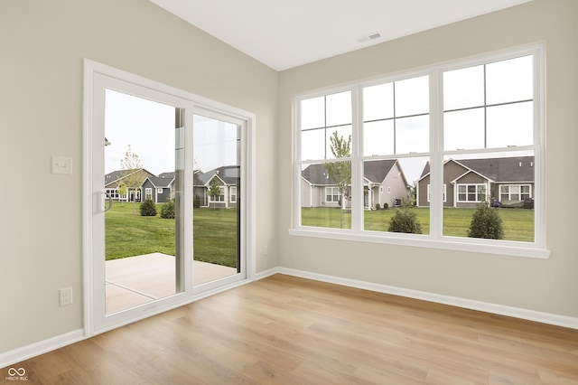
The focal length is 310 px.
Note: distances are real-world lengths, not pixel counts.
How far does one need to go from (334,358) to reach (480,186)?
2.31 meters

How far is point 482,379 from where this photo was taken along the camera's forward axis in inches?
76.7

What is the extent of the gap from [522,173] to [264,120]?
3.06 metres

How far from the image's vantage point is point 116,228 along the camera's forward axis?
2736mm

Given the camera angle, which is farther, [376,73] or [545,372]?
[376,73]

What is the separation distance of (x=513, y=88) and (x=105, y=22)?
12.4 ft

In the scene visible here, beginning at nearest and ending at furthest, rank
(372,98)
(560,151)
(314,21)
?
(560,151) < (314,21) < (372,98)

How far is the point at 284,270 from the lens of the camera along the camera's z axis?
4.49 meters

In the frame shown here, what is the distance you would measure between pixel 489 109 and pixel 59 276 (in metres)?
4.13

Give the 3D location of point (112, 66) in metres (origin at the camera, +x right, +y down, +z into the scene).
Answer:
(-1.51, -1.08, 2.63)

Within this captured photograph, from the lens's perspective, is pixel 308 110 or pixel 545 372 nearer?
pixel 545 372

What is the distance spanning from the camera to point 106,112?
2629 mm

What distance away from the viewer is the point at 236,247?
4004mm

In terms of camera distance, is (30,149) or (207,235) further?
(207,235)

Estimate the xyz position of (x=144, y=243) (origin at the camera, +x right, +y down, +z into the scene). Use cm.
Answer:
(-138, 49, 295)

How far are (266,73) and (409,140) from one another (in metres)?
2.18

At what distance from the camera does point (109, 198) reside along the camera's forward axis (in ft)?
8.70

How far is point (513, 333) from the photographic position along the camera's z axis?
2.58 metres

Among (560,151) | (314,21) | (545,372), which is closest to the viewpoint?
(545,372)

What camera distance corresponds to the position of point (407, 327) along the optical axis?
2697mm

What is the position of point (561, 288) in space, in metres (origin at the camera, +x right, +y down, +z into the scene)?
(2.44, 0.86, 2.76)

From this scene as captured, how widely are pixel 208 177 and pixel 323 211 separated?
5.35ft

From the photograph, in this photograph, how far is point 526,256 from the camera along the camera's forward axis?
113 inches
